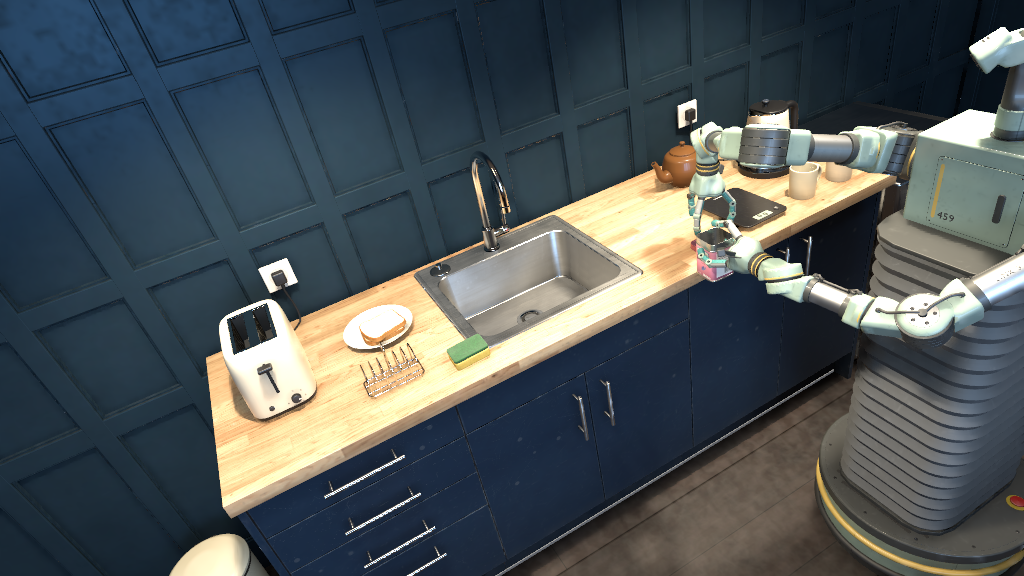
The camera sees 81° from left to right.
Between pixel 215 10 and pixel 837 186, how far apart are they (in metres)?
1.820

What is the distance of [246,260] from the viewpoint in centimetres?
169.9

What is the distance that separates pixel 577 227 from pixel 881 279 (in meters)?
0.893

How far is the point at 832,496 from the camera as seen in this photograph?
5.826 ft

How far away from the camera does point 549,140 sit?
6.585 ft

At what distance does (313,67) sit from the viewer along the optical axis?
5.194 feet

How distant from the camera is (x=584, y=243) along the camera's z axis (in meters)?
1.891

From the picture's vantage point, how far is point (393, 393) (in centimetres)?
147.5

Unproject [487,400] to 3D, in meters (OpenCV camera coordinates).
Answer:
(-0.063, 0.290, 1.554)

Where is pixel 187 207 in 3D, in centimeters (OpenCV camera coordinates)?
(-85.5, -21.2, 158.6)

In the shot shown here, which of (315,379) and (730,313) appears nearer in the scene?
(315,379)

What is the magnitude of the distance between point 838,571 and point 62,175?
2363 millimetres

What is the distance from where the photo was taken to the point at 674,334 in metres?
1.791

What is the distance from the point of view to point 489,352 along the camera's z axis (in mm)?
1515

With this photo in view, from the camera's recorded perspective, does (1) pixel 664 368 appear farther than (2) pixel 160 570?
No

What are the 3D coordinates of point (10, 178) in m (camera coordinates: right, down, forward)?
(-1.157, -0.253, 1.389)

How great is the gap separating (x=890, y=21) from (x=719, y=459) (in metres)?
1.956

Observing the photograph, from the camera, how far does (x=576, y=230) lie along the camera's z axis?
1.964 metres

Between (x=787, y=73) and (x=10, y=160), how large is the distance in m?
2.510

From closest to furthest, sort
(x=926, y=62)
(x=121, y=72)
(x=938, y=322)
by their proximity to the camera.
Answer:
(x=938, y=322) < (x=121, y=72) < (x=926, y=62)

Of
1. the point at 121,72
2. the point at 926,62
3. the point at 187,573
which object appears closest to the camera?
the point at 121,72

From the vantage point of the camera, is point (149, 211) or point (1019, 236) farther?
point (149, 211)

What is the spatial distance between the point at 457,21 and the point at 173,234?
3.172 feet
